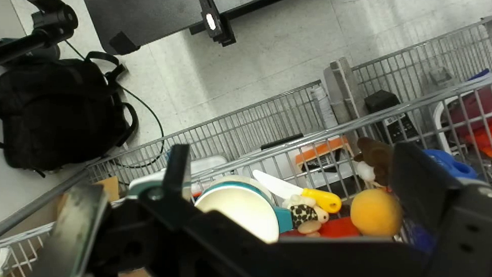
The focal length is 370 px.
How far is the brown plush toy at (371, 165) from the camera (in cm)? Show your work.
True size ~ 5.6 cm
Endpoints: (368, 182), (377, 141)
Apparent size = sqrt((377 - 368)**2 + (182 - 141)**2) = 42 px
Depth = focal length * true size / apparent size = 370 * 5.6 / 42 = 49.3 cm
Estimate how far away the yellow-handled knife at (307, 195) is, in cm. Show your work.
True size ~ 12.2 cm
Endpoints: (257, 180), (341, 206)
Apparent size = sqrt((341 - 257)**2 + (206 - 180)**2) = 88 px
Depth = focal length * true size / apparent size = 370 * 12.2 / 88 = 51.3 cm
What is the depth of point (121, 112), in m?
1.296
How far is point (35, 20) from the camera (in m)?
0.450
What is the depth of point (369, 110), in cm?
101.0
